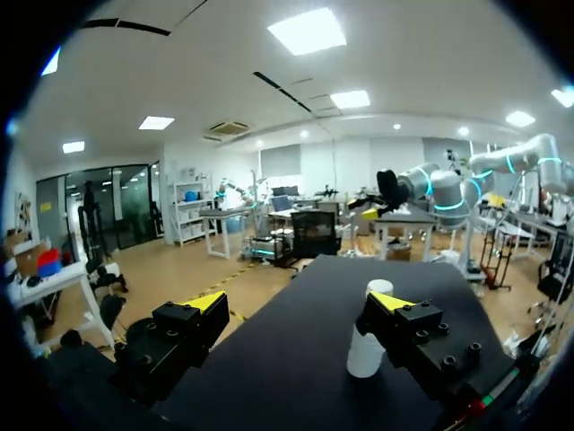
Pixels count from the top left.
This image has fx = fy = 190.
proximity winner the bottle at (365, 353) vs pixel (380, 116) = The bottle at (365, 353)
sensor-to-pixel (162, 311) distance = 0.06 m
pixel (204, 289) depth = 2.12 m
